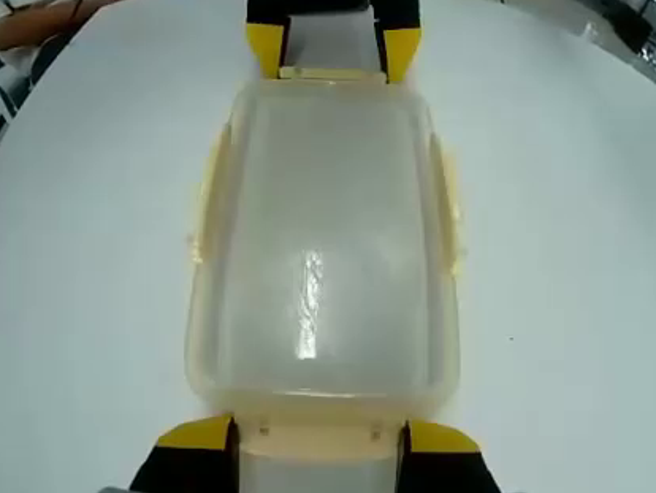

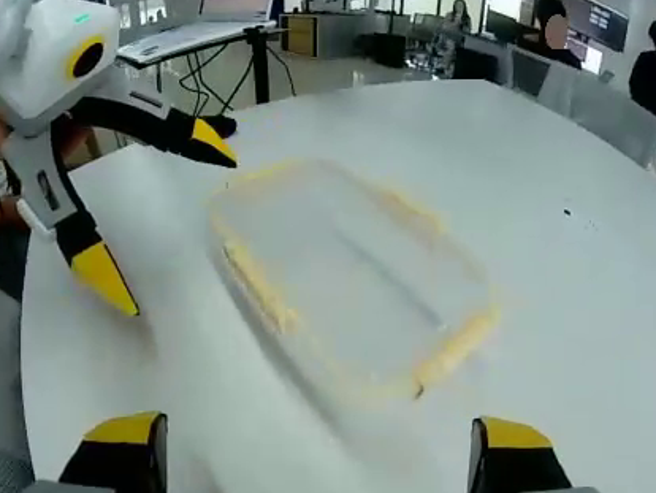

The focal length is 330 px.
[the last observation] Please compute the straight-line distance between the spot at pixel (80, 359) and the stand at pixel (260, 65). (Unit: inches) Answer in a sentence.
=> distance from the spot at pixel (80, 359) to the stand at pixel (260, 65) is roughly 29.8 inches
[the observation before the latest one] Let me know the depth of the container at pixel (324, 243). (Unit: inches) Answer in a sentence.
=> By my estimate, the container at pixel (324, 243) is 5.9 inches from the camera.
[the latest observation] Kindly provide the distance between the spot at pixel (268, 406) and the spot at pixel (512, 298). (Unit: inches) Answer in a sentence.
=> The spot at pixel (268, 406) and the spot at pixel (512, 298) are 8.3 inches apart.
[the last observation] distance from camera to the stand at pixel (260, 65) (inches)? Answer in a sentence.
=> Measured from the camera, the stand at pixel (260, 65) is 28.7 inches away.
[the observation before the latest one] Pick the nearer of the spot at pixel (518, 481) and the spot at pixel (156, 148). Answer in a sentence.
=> Of the spot at pixel (156, 148) and the spot at pixel (518, 481), the one nearer the lens is the spot at pixel (518, 481).
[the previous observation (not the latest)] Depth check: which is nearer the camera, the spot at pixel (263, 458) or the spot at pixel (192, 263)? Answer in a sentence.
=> Of the spot at pixel (263, 458) and the spot at pixel (192, 263), the camera is closer to the spot at pixel (263, 458).
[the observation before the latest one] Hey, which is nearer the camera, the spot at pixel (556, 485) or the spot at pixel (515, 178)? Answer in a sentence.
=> Between the spot at pixel (556, 485) and the spot at pixel (515, 178), the one that comes first in depth is the spot at pixel (556, 485).
